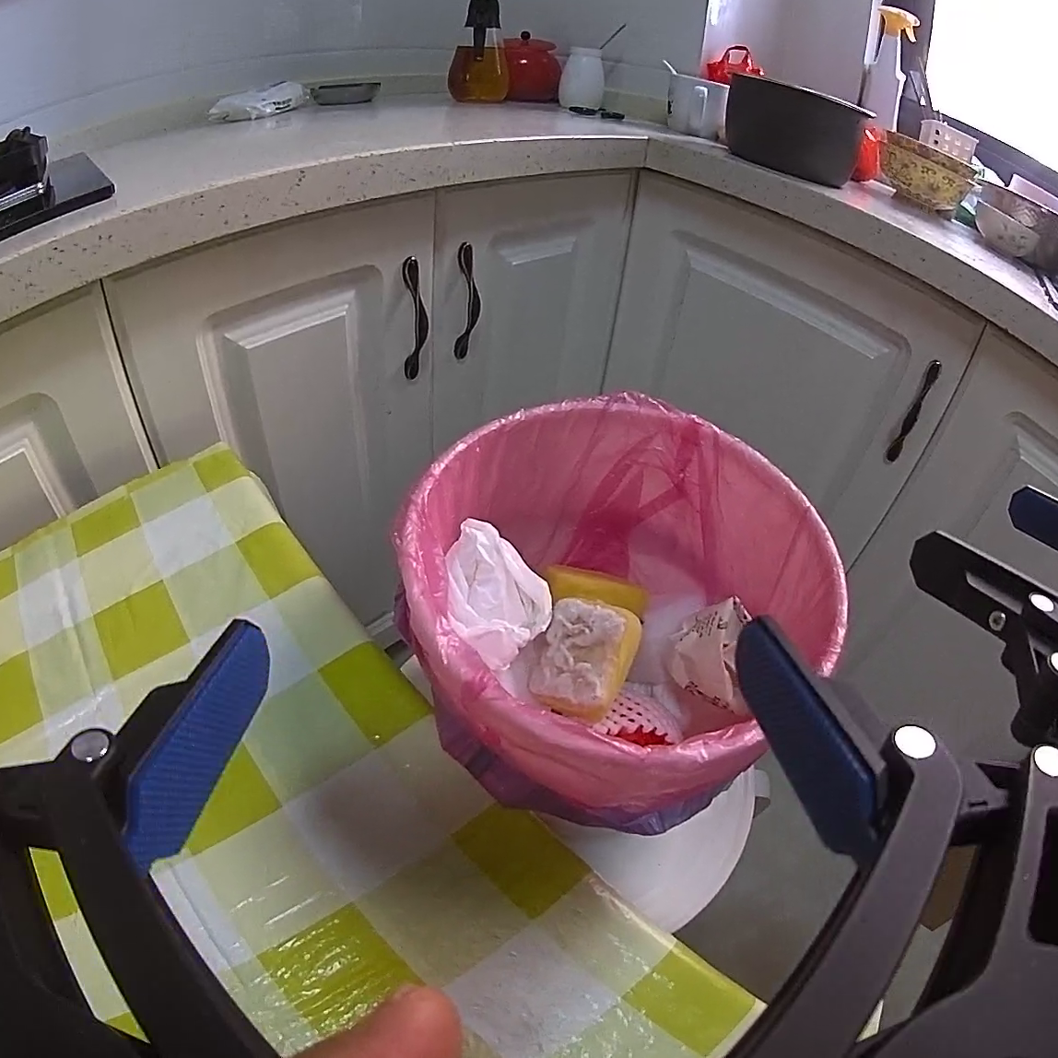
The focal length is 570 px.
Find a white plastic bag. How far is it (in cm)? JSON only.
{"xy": [497, 598], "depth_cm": 28.4}
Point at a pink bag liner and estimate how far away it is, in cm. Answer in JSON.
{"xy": [625, 486], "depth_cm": 39.5}
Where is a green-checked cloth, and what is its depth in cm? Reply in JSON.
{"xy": [344, 868], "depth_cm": 20.4}
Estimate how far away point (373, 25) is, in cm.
78.4
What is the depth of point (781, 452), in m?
0.650
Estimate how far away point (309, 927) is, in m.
0.179
